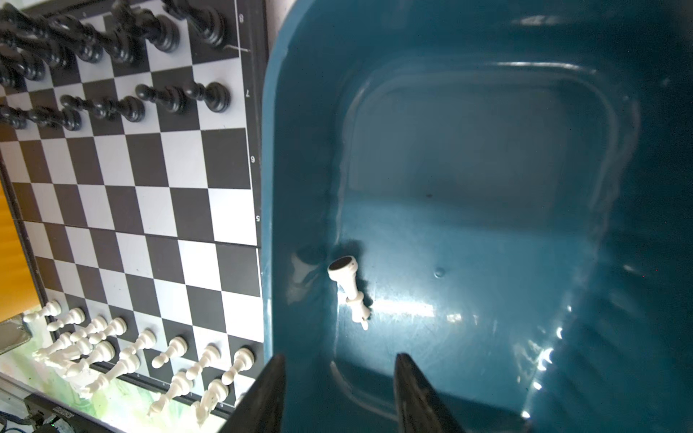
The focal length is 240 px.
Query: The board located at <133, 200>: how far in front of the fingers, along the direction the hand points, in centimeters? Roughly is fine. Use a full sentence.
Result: Looking down the gripper's axis, the fingertips are behind the board located at <133, 200> by 12 cm.
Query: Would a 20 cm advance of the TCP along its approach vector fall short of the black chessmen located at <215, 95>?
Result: no
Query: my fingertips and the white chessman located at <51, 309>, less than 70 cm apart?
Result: yes
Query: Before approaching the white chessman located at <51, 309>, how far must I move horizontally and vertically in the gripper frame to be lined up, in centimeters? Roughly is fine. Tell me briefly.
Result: You'd move 31 cm to the left and 10 cm down.
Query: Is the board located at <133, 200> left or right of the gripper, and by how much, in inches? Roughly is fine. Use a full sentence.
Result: With respect to the gripper tips, the lateral displacement of the board located at <133, 200> is 6 in to the left.
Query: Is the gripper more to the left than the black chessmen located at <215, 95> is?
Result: no
